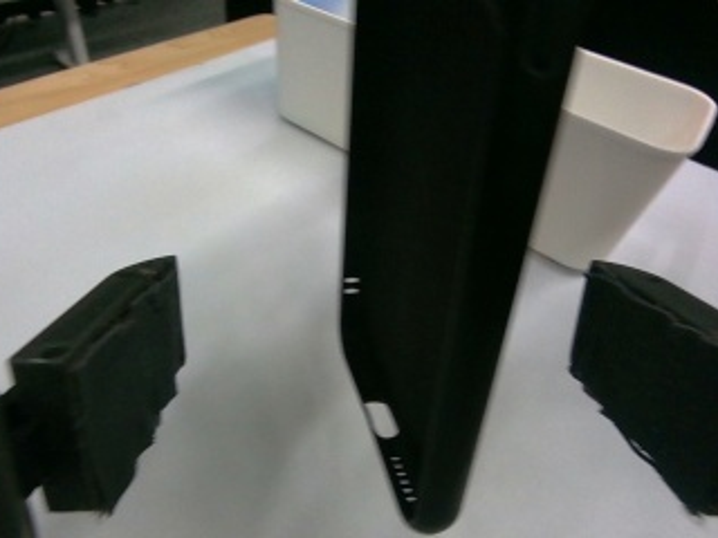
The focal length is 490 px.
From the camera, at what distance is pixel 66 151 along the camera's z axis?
0.324 m

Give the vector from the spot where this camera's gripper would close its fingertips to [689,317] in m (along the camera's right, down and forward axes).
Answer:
(0.047, 0.000, -0.037)

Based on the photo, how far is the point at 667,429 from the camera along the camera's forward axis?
0.260 feet

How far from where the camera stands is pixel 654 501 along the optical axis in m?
0.220

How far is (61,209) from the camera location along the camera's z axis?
0.284 metres

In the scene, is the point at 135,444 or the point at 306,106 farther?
the point at 306,106

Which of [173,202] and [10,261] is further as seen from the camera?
[173,202]

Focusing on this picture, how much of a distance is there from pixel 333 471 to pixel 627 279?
0.152 m

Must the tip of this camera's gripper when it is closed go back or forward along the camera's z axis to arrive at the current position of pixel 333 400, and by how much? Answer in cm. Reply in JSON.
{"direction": "forward", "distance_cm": 11.1}

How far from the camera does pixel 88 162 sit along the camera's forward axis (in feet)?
1.046

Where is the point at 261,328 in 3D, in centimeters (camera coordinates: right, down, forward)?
(-5.0, 3.0, 24.6)

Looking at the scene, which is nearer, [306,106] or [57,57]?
[306,106]

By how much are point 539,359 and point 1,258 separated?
0.964ft

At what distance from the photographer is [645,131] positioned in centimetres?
32.3

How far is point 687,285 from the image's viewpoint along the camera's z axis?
327 millimetres

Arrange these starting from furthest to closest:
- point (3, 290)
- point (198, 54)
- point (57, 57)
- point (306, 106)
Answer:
point (57, 57) > point (198, 54) > point (306, 106) > point (3, 290)

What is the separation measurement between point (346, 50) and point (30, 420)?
300 millimetres

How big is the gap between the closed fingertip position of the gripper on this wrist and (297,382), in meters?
0.128

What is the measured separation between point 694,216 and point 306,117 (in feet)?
1.012

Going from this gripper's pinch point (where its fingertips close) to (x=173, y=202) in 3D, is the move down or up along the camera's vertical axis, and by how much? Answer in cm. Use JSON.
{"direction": "up", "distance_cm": 5.0}

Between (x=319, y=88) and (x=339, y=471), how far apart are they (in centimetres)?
25.7

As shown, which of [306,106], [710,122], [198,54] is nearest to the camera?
[710,122]

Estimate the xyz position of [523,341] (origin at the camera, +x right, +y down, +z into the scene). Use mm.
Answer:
(90, 40, 271)

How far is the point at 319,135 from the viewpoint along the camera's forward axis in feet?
1.226

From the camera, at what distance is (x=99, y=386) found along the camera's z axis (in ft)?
0.212

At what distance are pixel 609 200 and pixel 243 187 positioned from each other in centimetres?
22.2

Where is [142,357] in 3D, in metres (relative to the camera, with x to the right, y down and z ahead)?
(-0.035, 0.014, 0.077)
